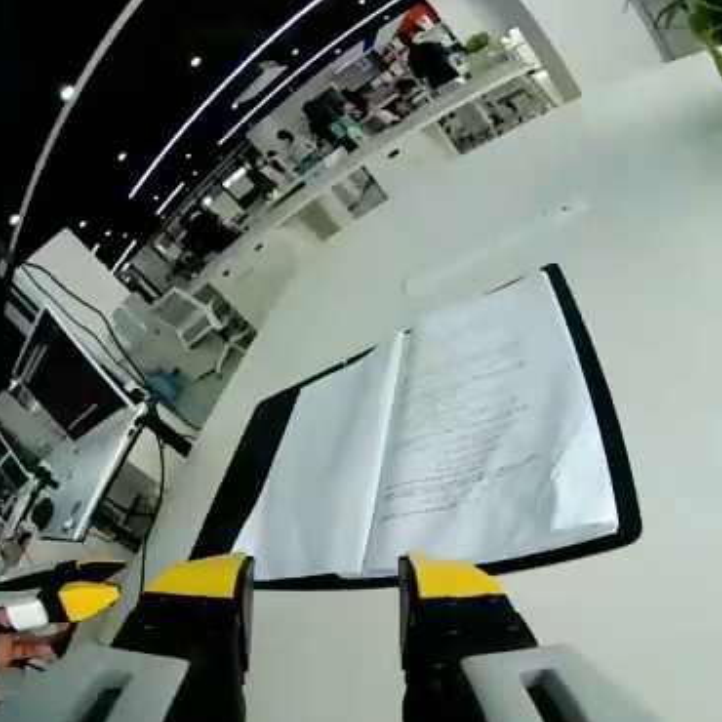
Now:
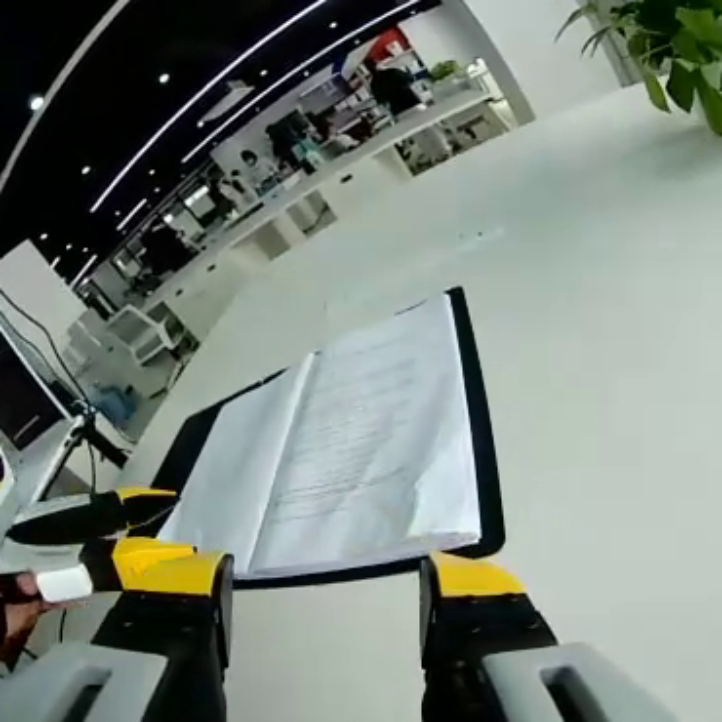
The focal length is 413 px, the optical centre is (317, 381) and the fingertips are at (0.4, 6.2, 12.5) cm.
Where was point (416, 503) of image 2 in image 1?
[555, 493]
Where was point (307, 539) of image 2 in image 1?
[434, 534]
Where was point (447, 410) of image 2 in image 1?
[572, 394]
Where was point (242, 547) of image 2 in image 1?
[352, 544]
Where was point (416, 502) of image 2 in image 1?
[555, 493]
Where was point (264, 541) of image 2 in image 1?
[379, 537]
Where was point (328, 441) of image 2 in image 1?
[441, 428]
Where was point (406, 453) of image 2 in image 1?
[535, 440]
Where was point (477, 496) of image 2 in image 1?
[611, 485]
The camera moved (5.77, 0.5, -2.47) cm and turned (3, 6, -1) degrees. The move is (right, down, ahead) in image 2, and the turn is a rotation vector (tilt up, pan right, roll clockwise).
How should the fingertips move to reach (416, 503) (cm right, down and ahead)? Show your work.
In image 1: (555, 493)
Lens distortion: too large to triangulate
Depth by eye: about 25.4 cm
Right of the camera: about 6.3 cm
Down from the camera: about 7.9 cm
From the fingertips = (right, down, depth) - fingertips = (6.3, 7.9, 25.4) - (0.4, 6.2, 12.5) = (5.9, 1.7, 12.9) cm
Between the fingers? no
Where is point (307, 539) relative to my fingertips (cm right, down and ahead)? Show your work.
In image 1: (434, 534)
Lens distortion: too large to triangulate
Depth by eye: about 29.5 cm
Right of the camera: about -0.8 cm
Down from the camera: about 11.9 cm
From the fingertips = (right, down, depth) - fingertips = (-0.8, 11.9, 29.5) - (0.4, 6.2, 12.5) = (-1.2, 5.7, 17.0) cm
Between the fingers? no
